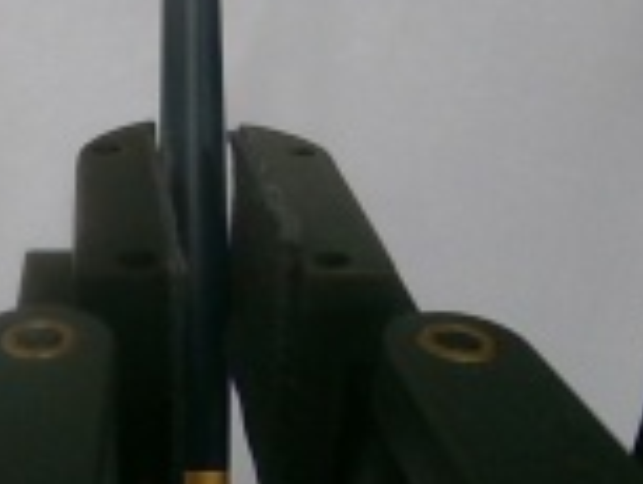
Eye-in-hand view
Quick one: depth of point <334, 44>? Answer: 22 cm
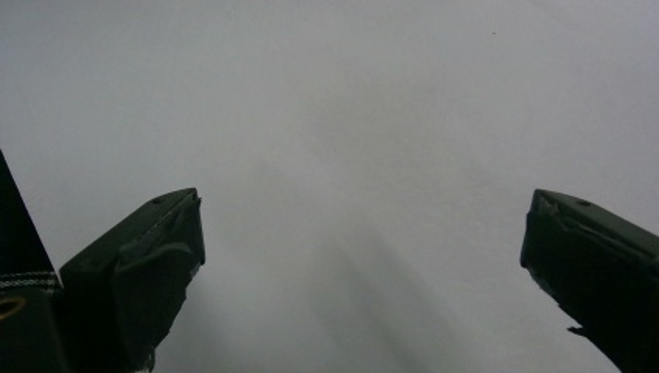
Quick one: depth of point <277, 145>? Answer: 17 cm
